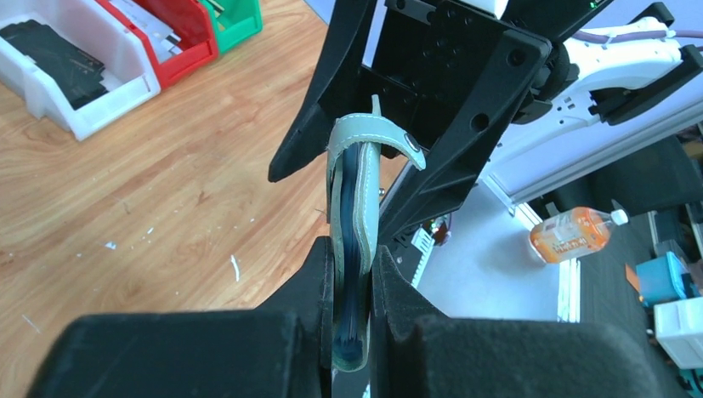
The black wallet located at [50, 51] sits 16.7 inches from the camera.
Point [22, 298] has a depth from the camera of 13.3 inches.
In this image, the depth of the card holder located at [354, 197] is roughly 5.0 inches.
From the viewpoint of this photo, point [121, 71] is 18.1 inches away.
From where the picture was taken, point [495, 197] is about 35.6 inches away.
In camera coordinates, point [252, 64] has a depth of 24.6 inches.
Measured from the camera, point [430, 265] is 26.2 inches away.
